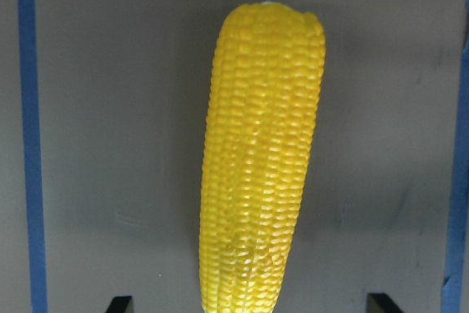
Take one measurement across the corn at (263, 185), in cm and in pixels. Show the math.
Real size ≈ 4.6 cm
Edges: (203, 176), (301, 191)
Apparent size = sqrt((301 - 203)^2 + (191 - 176)^2) = 99 px
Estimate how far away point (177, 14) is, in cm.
20.1
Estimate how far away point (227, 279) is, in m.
0.176
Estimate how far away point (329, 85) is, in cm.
20.1
